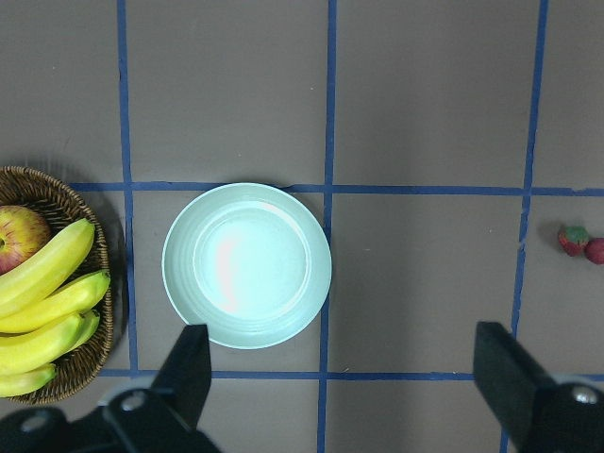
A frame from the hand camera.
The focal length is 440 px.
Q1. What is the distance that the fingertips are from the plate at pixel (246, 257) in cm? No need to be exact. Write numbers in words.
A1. Thirty-eight centimetres.

